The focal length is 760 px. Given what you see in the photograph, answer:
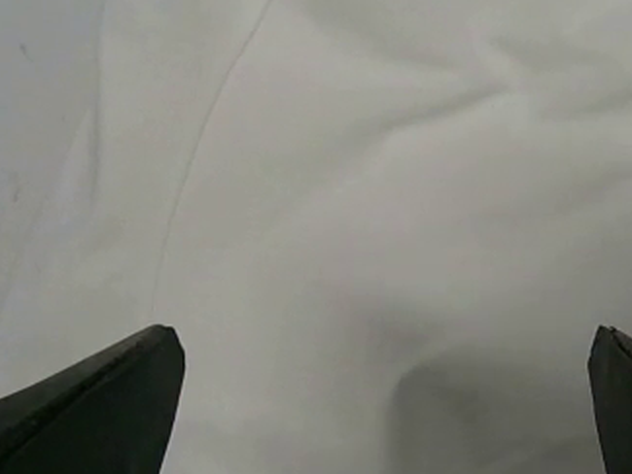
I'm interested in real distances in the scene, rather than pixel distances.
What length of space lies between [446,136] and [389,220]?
1.32 inches

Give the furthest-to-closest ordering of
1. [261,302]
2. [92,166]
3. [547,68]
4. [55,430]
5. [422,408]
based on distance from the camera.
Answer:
[92,166] → [261,302] → [422,408] → [547,68] → [55,430]

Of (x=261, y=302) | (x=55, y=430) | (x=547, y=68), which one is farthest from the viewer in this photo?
(x=261, y=302)

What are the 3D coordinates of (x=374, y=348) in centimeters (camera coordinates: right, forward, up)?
(2.0, 25.9, -3.8)

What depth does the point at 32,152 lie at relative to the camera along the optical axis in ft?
1.06

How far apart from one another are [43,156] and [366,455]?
6.90 inches

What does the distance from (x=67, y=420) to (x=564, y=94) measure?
0.18 meters

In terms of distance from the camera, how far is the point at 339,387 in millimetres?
266

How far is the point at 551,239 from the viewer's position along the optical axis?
0.23 m

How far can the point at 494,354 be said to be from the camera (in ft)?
0.79

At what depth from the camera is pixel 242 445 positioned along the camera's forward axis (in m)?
0.28

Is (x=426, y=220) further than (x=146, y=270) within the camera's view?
No

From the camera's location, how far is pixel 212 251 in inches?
11.28

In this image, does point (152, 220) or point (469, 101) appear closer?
point (469, 101)

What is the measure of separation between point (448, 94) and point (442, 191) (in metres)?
0.03

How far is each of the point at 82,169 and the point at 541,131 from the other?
180 millimetres

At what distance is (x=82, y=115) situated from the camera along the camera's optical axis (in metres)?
0.31

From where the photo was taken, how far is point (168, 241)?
0.968ft

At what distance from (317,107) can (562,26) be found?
0.09 meters

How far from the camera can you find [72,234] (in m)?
0.32

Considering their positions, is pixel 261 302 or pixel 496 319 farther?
pixel 261 302

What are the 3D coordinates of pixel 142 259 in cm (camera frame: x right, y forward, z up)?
(-6.5, 30.1, -0.9)

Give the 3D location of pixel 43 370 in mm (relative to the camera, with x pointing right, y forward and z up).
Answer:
(-111, 327, -55)
